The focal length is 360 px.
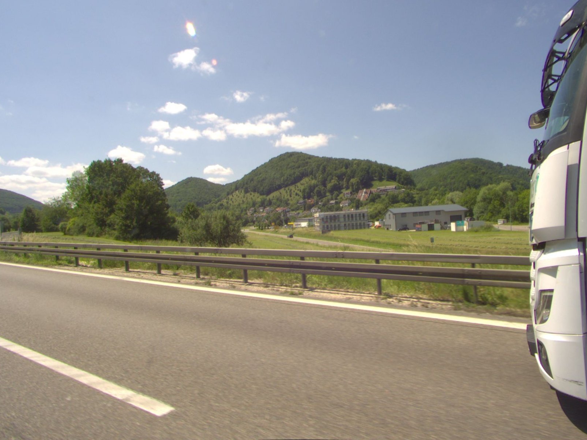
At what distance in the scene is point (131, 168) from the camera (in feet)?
260

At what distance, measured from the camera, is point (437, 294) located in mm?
7746

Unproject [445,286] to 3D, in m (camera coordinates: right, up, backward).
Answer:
(3.30, -1.39, -7.73)

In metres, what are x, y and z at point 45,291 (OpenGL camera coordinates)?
(-6.30, -1.75, -9.23)

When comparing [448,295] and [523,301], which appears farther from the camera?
[448,295]

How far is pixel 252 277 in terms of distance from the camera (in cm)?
1106

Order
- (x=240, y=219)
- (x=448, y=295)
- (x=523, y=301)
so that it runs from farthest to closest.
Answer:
(x=240, y=219)
(x=448, y=295)
(x=523, y=301)

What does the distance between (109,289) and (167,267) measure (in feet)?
15.1

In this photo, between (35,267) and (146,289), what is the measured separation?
346 inches

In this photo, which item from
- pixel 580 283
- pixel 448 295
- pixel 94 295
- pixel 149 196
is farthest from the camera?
pixel 149 196

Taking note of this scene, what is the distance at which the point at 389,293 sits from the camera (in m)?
8.36

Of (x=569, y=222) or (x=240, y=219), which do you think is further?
(x=240, y=219)

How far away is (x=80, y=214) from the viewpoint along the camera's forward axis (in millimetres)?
74092

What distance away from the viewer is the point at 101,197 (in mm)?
72546

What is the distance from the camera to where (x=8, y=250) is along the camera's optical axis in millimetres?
20482

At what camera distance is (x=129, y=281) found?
1077cm

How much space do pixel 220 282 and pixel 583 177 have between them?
9.03 metres

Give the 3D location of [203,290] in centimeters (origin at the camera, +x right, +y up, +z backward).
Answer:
(-227, -171, -910)

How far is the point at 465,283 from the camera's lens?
22.1 ft

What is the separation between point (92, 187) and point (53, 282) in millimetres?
75313

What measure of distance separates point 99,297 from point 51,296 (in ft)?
3.78

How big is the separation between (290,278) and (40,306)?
581 cm

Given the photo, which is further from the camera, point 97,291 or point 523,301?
point 97,291
